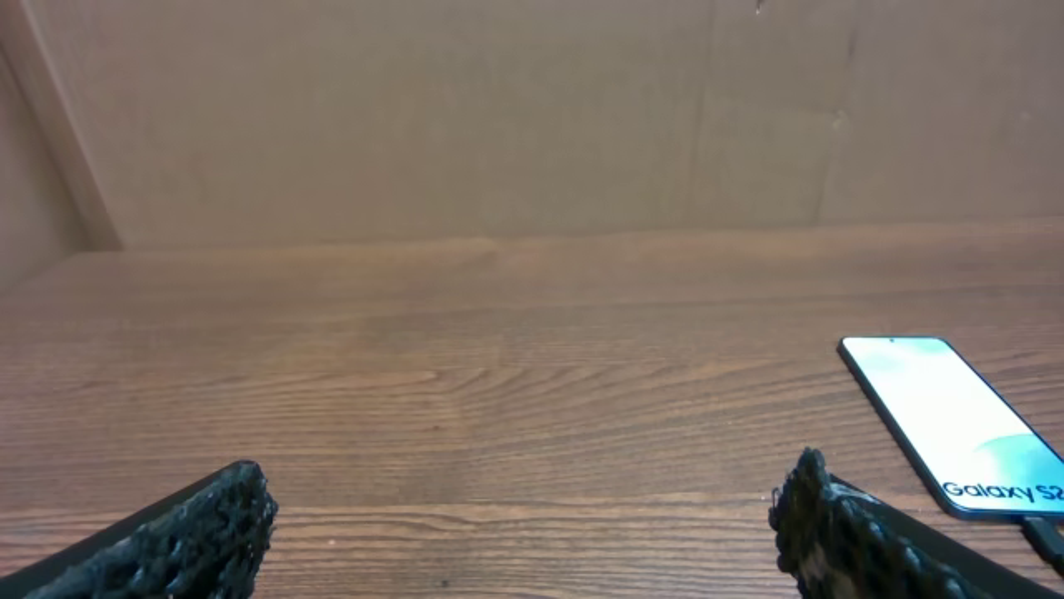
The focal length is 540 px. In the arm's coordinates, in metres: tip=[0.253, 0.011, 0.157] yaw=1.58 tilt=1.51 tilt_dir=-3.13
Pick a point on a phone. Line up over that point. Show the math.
Phone: pixel (988, 466)
Where the gripper would land: below the picture
Offset right in the picture ≈ 0.247 m
Offset up in the picture ≈ 0.146 m
Picture right, in the arm's axes = (cos(yaw), sin(yaw)) = (cos(1.58), sin(1.58)) = (-0.009, 1.000)
Picture up, in the arm's axes = (-sin(yaw), cos(yaw)) = (-1.000, -0.009)
Move = offset right * picture right + offset up * picture up = 0.247 * (-0.009, 1.000) + 0.146 * (-1.000, -0.009) = (-0.148, 0.246) m
Goal = tip + move = (0.253, 0.011) + (-0.148, 0.246) = (0.105, 0.257) m
Length of the move = sqrt((-0.148)^2 + 0.246^2) = 0.287 m
Lined up before the move (within 0.02 m)? 0.287 >= 0.02, so no
